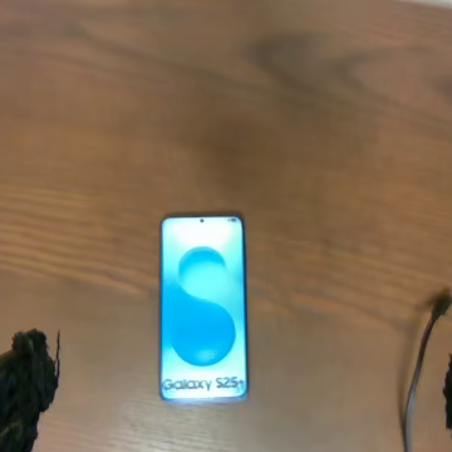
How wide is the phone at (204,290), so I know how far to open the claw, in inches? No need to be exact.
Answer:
Around 3 in.
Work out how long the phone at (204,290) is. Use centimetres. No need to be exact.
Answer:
Around 16 cm.
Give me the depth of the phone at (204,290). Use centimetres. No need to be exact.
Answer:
Around 36 cm.
